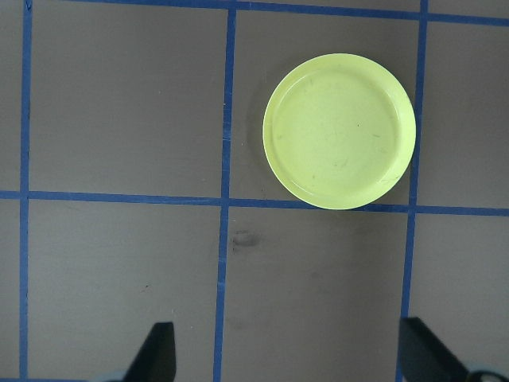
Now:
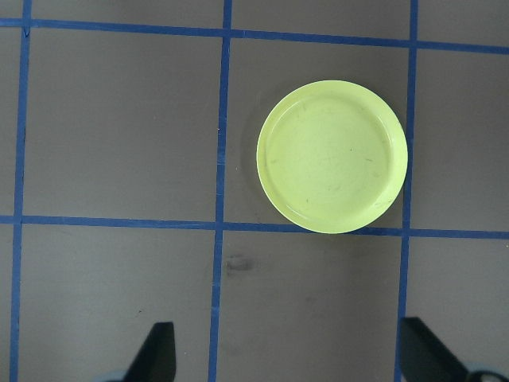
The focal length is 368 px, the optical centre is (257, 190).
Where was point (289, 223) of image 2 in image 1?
[295, 199]
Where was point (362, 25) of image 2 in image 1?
out of view
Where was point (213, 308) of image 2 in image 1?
[219, 283]
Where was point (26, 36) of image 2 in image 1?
[28, 8]
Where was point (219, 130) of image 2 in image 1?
[224, 105]
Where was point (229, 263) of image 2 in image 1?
[235, 238]
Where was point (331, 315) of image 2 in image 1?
[336, 291]
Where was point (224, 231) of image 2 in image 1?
[230, 207]
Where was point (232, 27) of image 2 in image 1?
[238, 0]
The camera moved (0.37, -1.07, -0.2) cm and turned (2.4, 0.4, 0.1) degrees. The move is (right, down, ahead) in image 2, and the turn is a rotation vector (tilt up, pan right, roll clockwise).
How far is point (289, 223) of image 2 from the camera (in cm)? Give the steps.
In image 1: (295, 199)
Lens distortion: small
Corrected for the turn = (295, 199) rotated by (-2.4, -0.4, -0.1) degrees = (293, 214)
Shift in y = 214 - 223 = -9 px, too small to triangulate
Estimated depth ≈ 46.0 cm
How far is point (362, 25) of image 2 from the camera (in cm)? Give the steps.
In image 1: out of view, so can't triangulate
Estimated depth ≈ 45.9 cm
